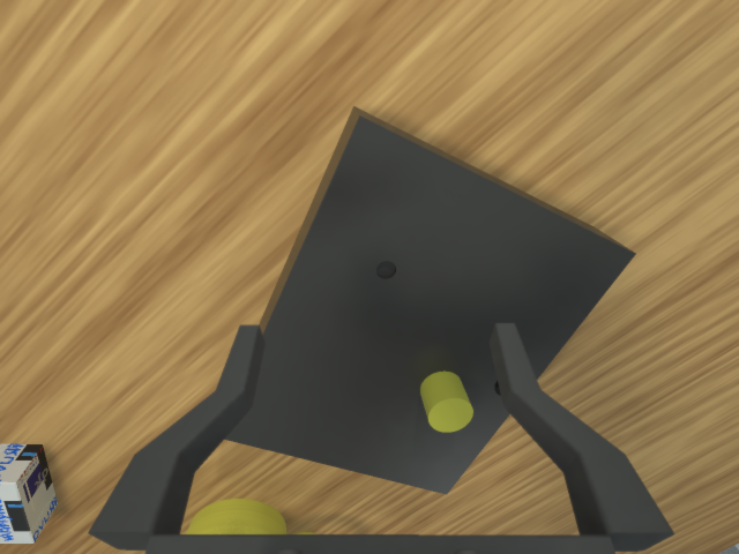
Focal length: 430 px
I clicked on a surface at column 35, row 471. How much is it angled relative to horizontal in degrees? 90°
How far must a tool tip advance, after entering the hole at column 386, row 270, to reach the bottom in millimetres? 3 mm
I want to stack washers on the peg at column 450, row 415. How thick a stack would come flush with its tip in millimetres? 24 mm
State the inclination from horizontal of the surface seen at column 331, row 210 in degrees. 0°
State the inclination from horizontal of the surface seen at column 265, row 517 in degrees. 81°
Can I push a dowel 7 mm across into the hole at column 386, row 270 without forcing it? Yes
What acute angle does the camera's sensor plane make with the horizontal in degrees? 28°
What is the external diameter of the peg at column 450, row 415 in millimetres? 27 mm
